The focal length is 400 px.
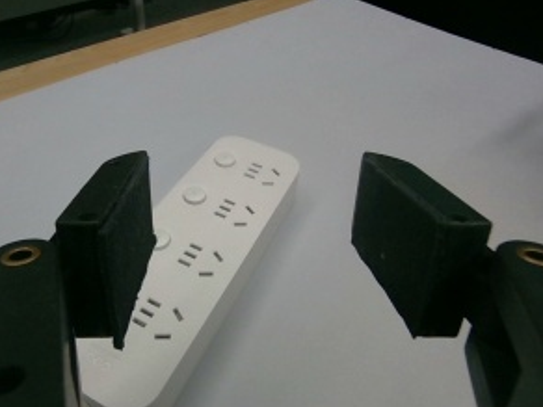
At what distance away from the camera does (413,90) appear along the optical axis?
0.459 meters

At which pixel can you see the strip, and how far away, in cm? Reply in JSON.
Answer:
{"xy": [205, 248], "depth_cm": 23.1}

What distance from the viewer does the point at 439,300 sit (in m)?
0.084

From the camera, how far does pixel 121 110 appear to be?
37.4 centimetres

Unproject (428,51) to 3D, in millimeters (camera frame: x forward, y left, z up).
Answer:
(540, -200, 197)

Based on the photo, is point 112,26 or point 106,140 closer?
point 106,140

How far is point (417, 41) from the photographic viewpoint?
0.562 metres

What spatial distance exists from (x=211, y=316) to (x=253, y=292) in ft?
0.157

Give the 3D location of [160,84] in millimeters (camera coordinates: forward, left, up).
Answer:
(416, 118, 127)

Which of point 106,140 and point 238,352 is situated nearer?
point 238,352

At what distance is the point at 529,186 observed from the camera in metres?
0.358

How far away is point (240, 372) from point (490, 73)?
1.541 ft

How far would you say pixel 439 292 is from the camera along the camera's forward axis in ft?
0.273

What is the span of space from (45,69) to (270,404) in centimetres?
44.5

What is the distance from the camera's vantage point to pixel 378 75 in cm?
47.9

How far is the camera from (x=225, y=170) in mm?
282

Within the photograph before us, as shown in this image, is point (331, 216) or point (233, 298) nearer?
point (233, 298)

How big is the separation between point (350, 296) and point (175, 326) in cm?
11.4
